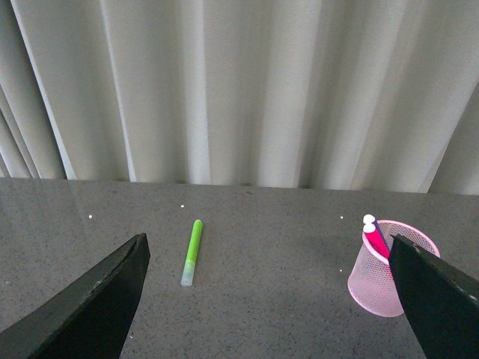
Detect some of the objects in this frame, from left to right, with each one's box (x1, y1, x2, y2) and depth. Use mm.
- gray curtain: [0, 0, 479, 194], 583 mm
- green marker: [181, 220, 203, 286], 427 mm
- red marker: [363, 223, 390, 259], 377 mm

